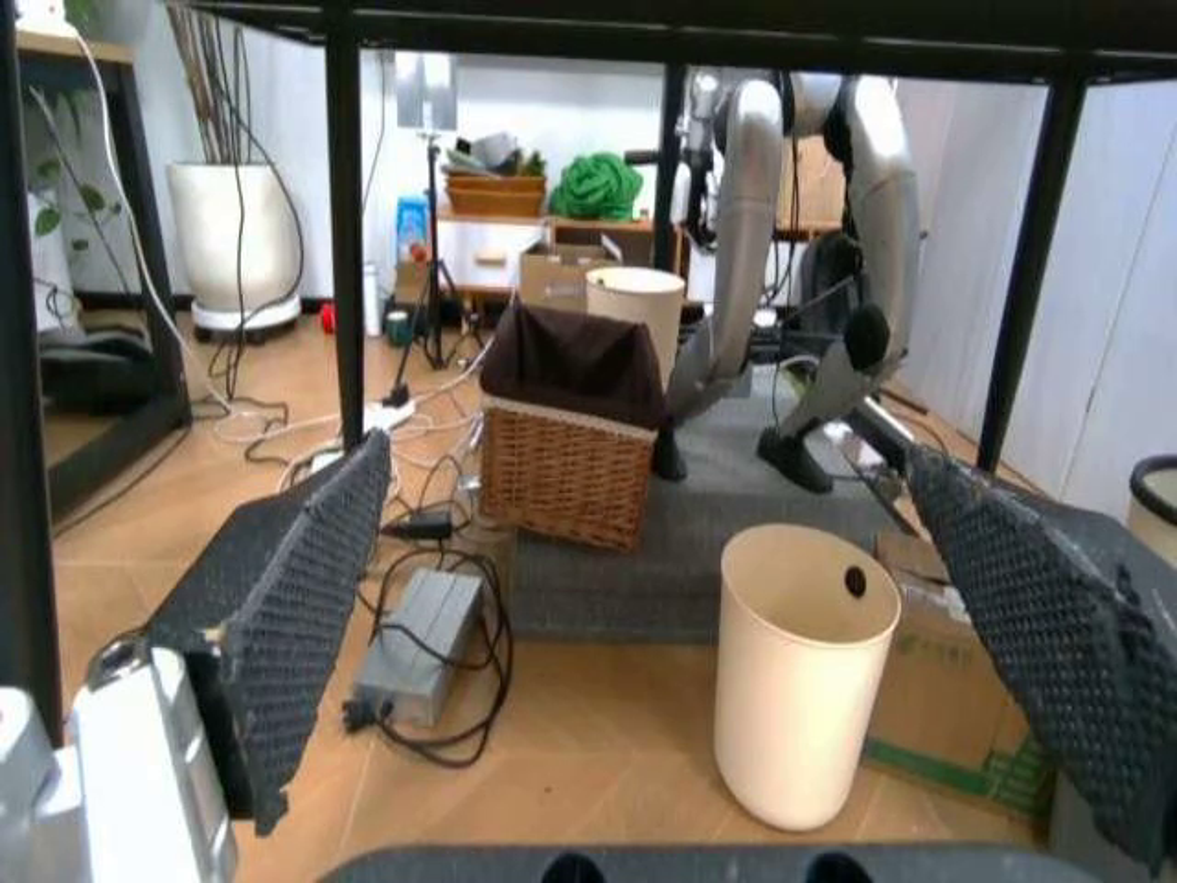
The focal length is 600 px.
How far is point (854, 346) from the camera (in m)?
1.16
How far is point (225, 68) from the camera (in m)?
2.37
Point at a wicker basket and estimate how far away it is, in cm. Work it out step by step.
Position in the image: (565, 473)
Edge pixels: (483, 458), (645, 491)
Span in pixels = sqrt((645 - 483)**2 + (491 - 458)**2) = 165 px
True span ~ 29.0 cm
Depth = focal length * true span / span in pixels = 600 * 29.0 / 165 = 105.5 cm
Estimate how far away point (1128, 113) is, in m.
1.37
